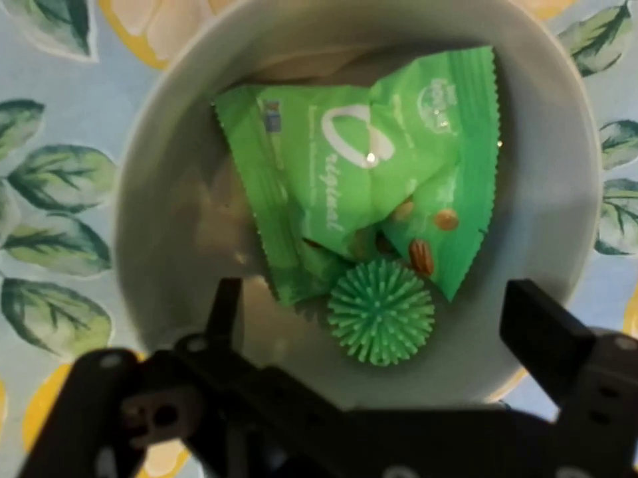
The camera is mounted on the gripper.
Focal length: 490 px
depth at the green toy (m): 0.171
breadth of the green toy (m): 0.037
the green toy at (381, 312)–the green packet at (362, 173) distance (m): 0.050
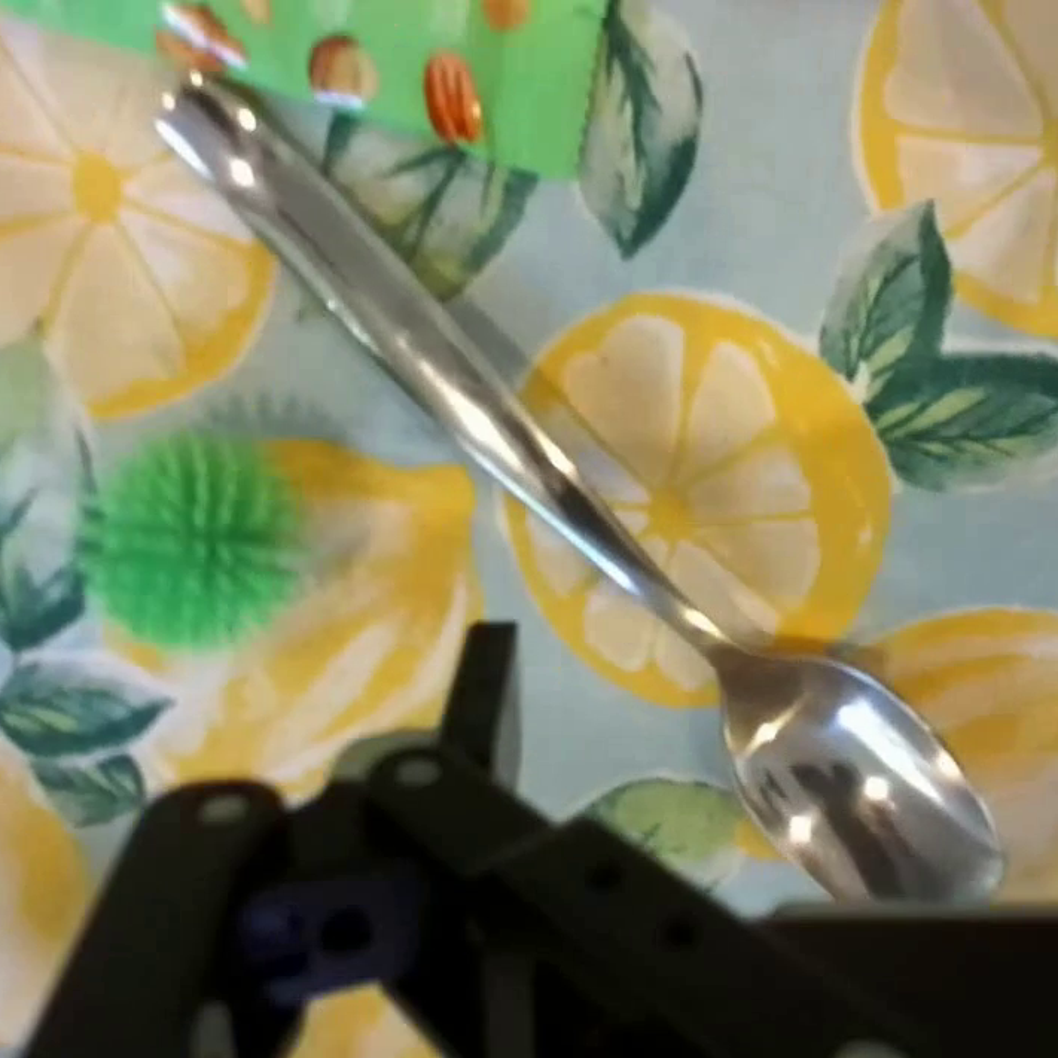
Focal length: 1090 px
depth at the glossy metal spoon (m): 0.206
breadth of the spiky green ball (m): 0.042
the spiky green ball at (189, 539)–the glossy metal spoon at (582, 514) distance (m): 0.076
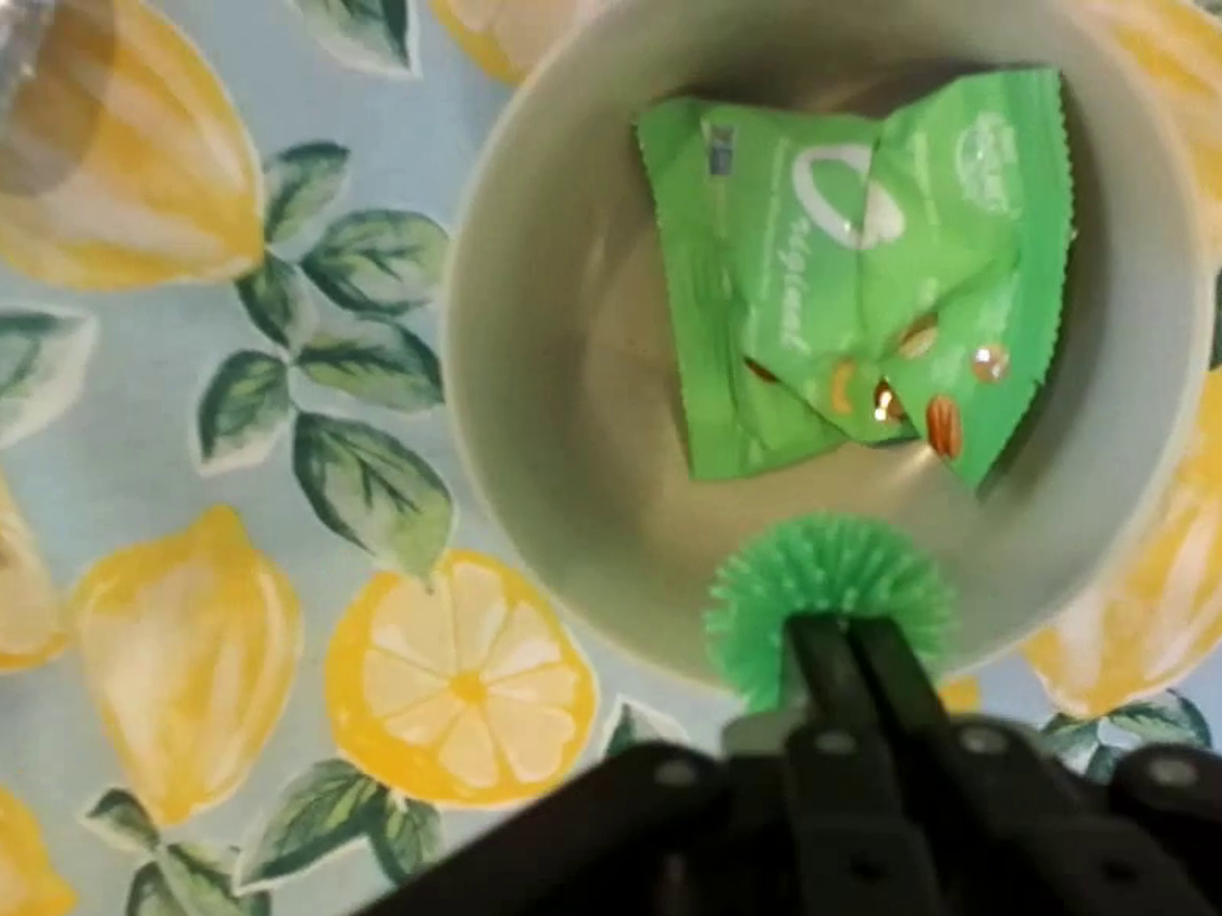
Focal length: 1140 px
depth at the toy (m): 0.172
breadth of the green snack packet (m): 0.083
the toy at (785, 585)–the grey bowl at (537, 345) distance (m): 0.106
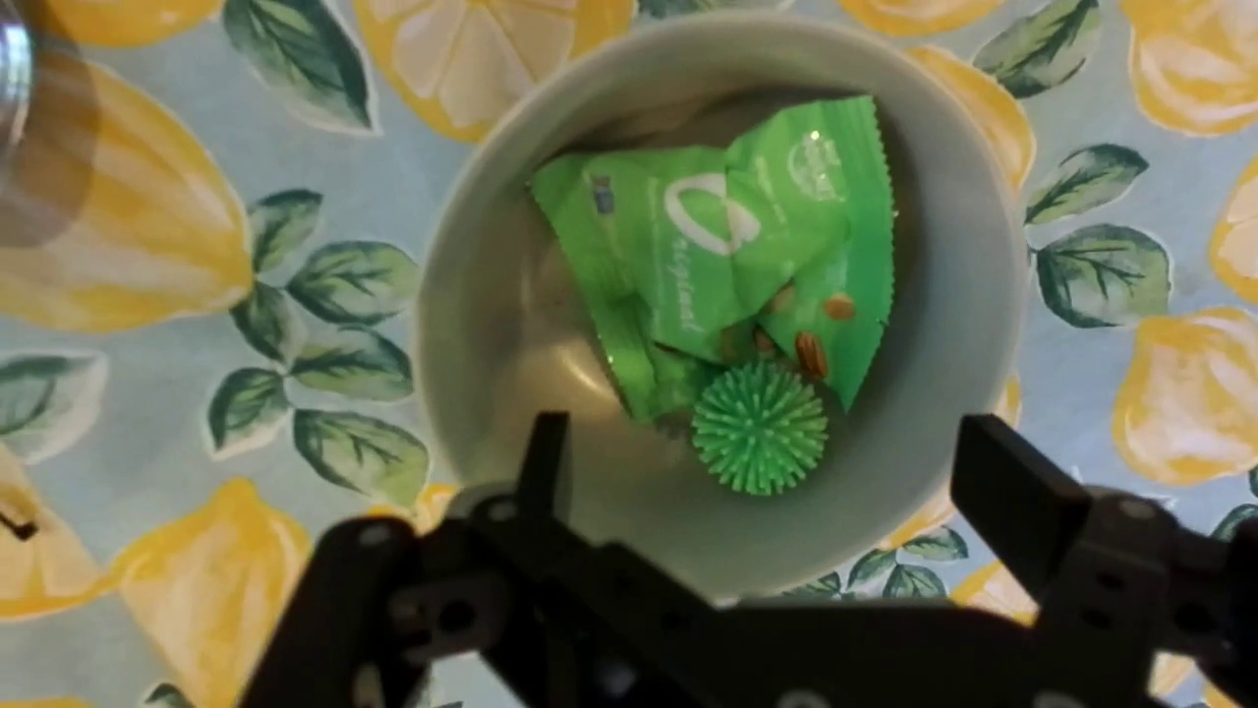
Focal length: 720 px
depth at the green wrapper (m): 0.183
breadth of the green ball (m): 0.038
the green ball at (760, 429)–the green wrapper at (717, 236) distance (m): 0.054
